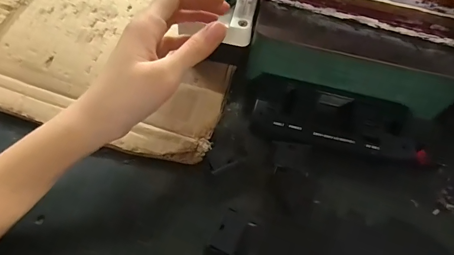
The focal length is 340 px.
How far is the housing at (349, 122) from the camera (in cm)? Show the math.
Opposite edges: (251, 113), (425, 151)
Actual span ≈ 15.9 cm
Apparent span = √((425 - 251)² + (151 - 113)²) = 178 px
Distance = focal length × actual span / apparent span = 340 × 15.9 / 178 = 30.4 cm
